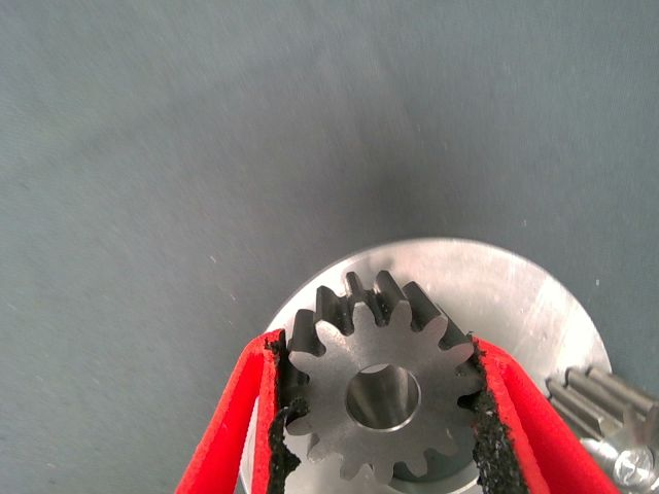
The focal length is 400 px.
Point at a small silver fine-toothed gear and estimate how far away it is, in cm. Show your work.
Pixel: (383, 357)
Opposite edges: (309, 377), (480, 377)
Apparent span = 480 − 309 = 171 px
Real span ≈ 3.5 cm
Distance = focal length × real span / apparent span = 400 × 3.5 / 171 = 8.2 cm
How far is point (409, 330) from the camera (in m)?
0.081
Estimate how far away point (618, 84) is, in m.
0.148
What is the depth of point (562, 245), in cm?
15.3
